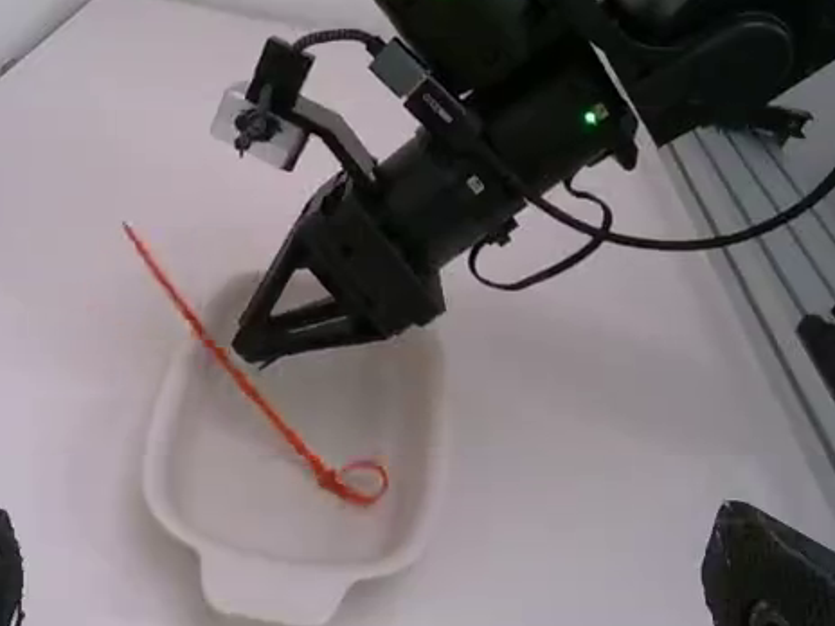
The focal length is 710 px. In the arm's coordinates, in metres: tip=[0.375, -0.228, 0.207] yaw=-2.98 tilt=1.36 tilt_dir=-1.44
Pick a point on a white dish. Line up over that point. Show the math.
White dish: pixel (296, 589)
Where the gripper would land: below the picture
Offset right in the picture ≈ -0.003 m
Offset up in the picture ≈ 0.098 m
Picture right, in the arm's axes = (cos(yaw), sin(yaw)) = (cos(-2.98), sin(-2.98)) = (-0.987, -0.161)
Picture up, in the arm's axes = (-sin(yaw), cos(yaw)) = (0.161, -0.987)
Move = offset right × picture right + offset up × picture up = -0.003 × (-0.987, -0.161) + 0.098 × (0.161, -0.987) = (0.019, -0.096) m
New position = tip + move = (0.375, -0.228) + (0.019, -0.096) = (0.394, -0.324) m
Distance to move = √(0.019² + (-0.096)²) = 0.098 m
Lined up before the move (within 0.02 m)? 0.098 ≥ 0.02, so no
